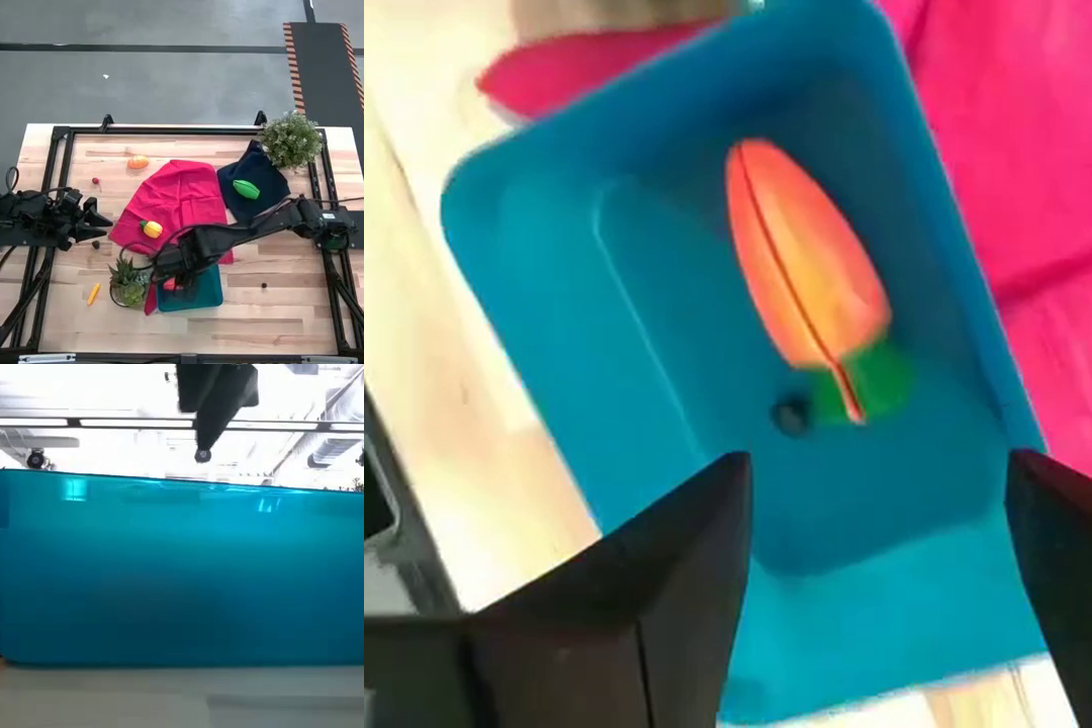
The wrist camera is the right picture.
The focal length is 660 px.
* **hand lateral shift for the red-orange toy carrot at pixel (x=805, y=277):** 0.016 meters left
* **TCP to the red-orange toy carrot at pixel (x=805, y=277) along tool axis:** 0.094 meters
